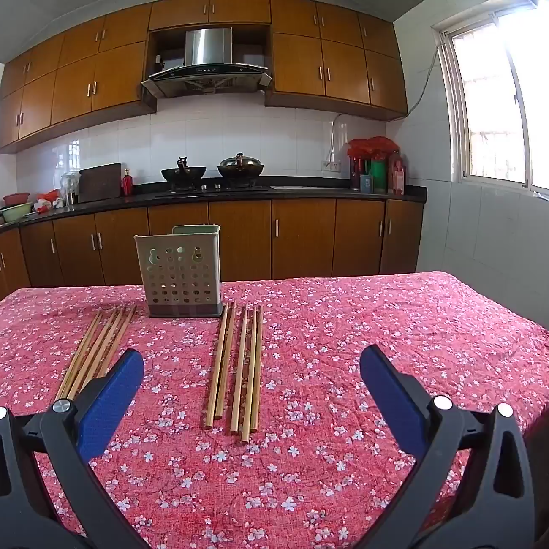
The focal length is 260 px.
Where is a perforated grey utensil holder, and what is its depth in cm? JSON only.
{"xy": [181, 262], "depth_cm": 38.5}
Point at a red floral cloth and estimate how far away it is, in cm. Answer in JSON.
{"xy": [324, 464], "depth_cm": 17.5}
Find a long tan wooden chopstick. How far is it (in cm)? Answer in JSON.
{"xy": [223, 319], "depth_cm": 40.7}
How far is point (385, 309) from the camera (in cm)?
43.2
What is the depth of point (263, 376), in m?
0.289
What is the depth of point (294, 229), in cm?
156.5
